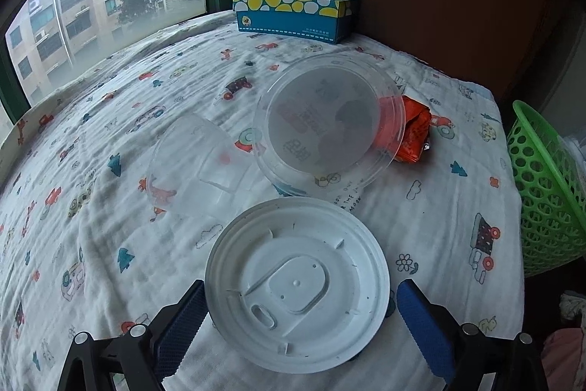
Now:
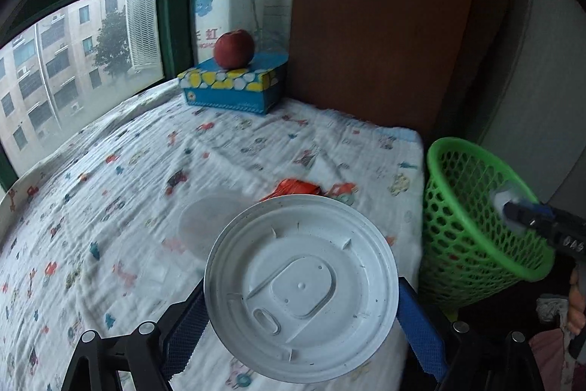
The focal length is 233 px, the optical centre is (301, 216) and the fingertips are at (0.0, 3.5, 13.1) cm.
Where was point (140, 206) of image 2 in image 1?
[186, 112]
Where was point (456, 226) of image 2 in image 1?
[544, 183]
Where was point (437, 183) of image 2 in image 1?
[528, 136]
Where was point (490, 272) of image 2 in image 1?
[566, 238]
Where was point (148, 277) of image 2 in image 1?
[195, 192]
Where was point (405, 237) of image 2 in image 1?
[506, 181]
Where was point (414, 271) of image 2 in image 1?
[518, 218]
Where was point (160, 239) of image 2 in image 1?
[216, 144]
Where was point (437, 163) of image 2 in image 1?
[525, 118]
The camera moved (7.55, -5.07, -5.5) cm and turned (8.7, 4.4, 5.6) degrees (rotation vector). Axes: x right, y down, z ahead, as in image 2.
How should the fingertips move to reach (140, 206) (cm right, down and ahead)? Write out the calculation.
In image 1: (186, 112)
Lens distortion: too large to triangulate
Depth by eye ≈ 26.2 cm
Right of the camera ≈ -22.0 cm
Down from the camera ≈ -1.4 cm
Offset = (right, down, depth) − fingertips = (-22.0, -1.4, 26.2) − (0.0, 3.5, 13.1) = (-22.0, -4.9, 13.1) cm
If I closed now, would that point be between the fingertips? no
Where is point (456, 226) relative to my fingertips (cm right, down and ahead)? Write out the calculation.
In image 1: (544, 183)
Lens distortion: too large to triangulate
Depth by eye ≈ 23.4 cm
Right of the camera ≈ 18.4 cm
Down from the camera ≈ 1.2 cm
Offset = (right, down, depth) − fingertips = (18.4, 1.2, 23.4) − (0.0, 3.5, 13.1) = (18.4, -2.3, 10.3) cm
If I closed now, would that point be between the fingertips? no
